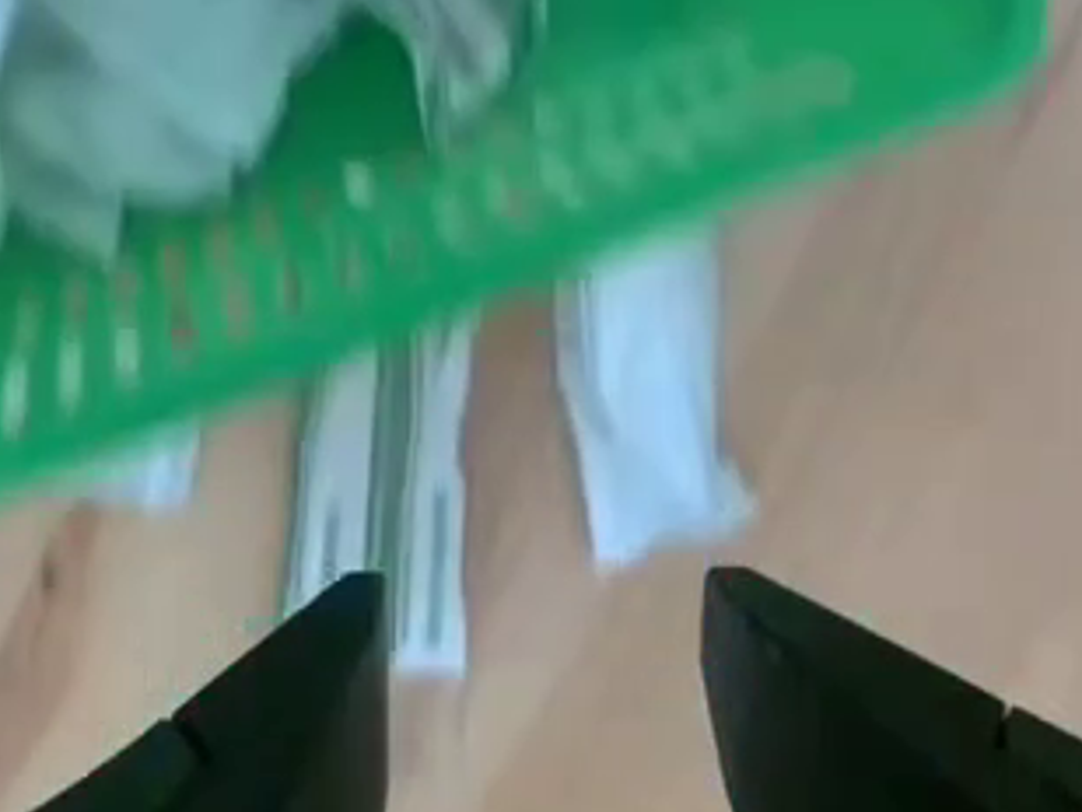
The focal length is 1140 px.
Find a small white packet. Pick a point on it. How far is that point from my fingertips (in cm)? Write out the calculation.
Where the fingertips would meet: pixel (538, 609), depth ≈ 11.0 cm
Small white packet: pixel (639, 309), depth ≈ 18.3 cm
Forward = object depth − fingertip depth = 18.3 − 11.0 = 7.3 cm
Right of the fingertips ≈ 2.3 cm
Down from the fingertips ≈ -3.5 cm
Straight-line distance = √(forward² + right² + down²) = √(7.3² + 2.3² + (-3.5)²) = 8.4 cm
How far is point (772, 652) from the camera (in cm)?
8.6
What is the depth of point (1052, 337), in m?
0.207
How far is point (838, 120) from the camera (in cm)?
12.8
